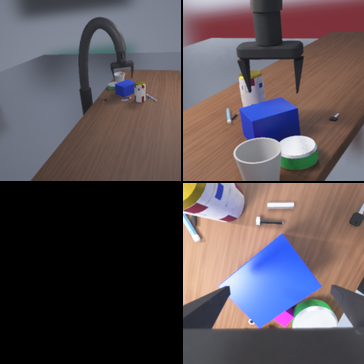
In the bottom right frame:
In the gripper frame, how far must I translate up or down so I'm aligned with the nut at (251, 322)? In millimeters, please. 127 millimetres down
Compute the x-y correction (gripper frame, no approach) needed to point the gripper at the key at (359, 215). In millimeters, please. 133 millimetres to the right, 86 millimetres up
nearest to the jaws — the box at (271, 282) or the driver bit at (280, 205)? The box
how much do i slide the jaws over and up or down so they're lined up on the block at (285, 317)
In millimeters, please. 13 millimetres to the right, 95 millimetres down
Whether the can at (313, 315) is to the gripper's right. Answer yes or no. Yes
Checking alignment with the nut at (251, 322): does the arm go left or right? Left
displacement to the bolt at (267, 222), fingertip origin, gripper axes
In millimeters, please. 19 millimetres to the left, 75 millimetres up, 101 millimetres forward
